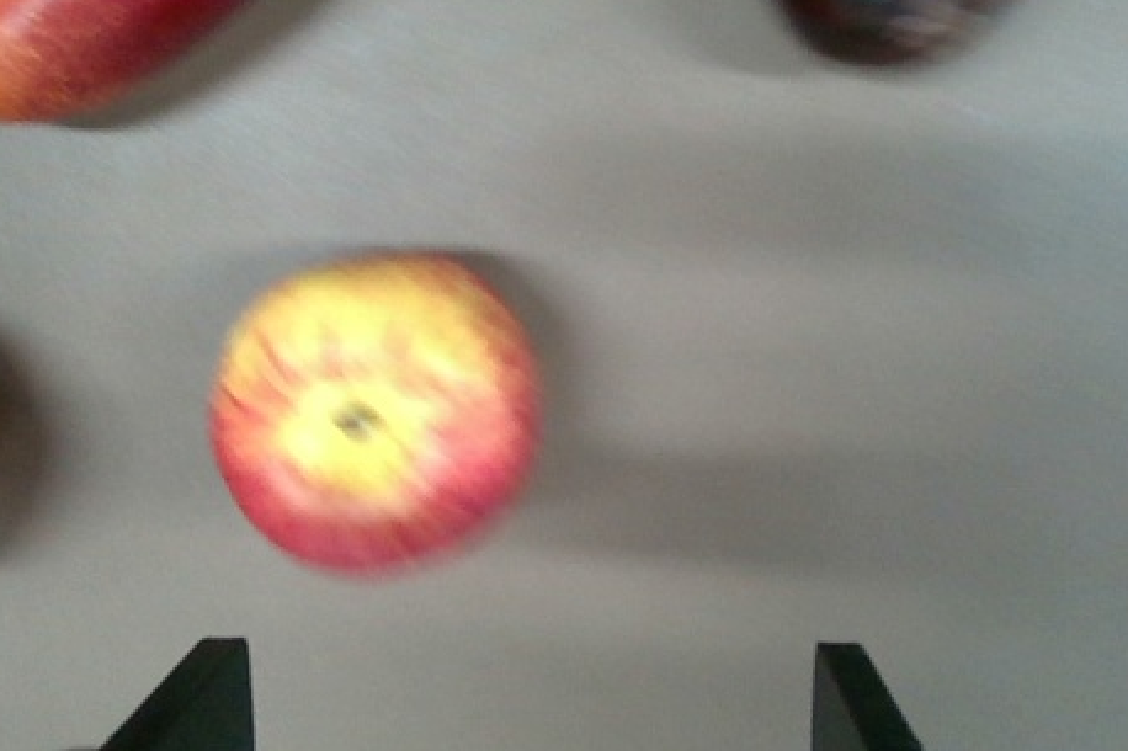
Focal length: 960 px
Can I get the width of the apple at pixel (380, 412) in cm?
It measures about 7.2 cm.
